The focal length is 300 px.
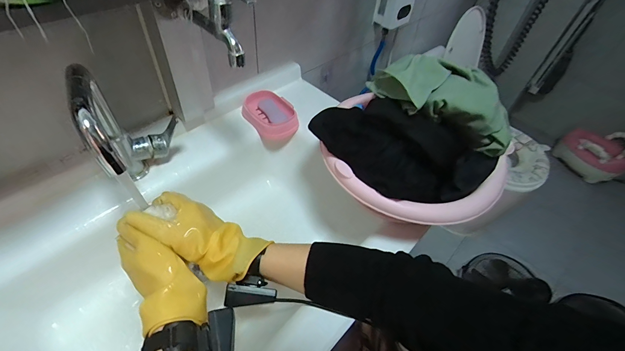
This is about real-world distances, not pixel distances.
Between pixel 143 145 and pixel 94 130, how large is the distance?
20.0cm

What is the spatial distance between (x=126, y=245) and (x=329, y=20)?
0.755m

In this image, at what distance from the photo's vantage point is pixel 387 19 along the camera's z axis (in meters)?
0.927

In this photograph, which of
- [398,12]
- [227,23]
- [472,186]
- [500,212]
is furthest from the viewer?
[500,212]

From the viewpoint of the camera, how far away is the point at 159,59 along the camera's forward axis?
0.508 metres

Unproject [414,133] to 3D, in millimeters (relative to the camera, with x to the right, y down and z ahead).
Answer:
(142, -58, 415)

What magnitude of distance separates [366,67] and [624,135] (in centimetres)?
143.6

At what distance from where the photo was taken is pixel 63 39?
1.388 feet

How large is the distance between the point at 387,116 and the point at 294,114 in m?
0.276

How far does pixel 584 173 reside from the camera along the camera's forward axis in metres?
1.562

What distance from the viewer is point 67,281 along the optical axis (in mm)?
496

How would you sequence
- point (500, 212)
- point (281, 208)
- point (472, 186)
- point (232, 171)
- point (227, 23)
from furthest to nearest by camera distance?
point (500, 212)
point (281, 208)
point (232, 171)
point (472, 186)
point (227, 23)

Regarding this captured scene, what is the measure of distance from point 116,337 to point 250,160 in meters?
0.400

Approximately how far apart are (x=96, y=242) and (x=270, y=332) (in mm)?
348

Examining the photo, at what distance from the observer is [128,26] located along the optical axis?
0.466 m

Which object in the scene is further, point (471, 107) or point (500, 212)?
point (500, 212)

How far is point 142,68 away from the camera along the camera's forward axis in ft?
1.709

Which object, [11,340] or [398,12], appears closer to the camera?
[11,340]

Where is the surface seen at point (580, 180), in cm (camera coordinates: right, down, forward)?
(139.8, 2.7, 155.6)

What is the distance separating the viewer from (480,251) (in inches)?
55.37

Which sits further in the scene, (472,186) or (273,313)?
(273,313)

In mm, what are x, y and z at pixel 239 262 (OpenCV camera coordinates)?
(-93, 110, 379)

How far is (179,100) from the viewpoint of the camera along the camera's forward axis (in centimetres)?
54.9
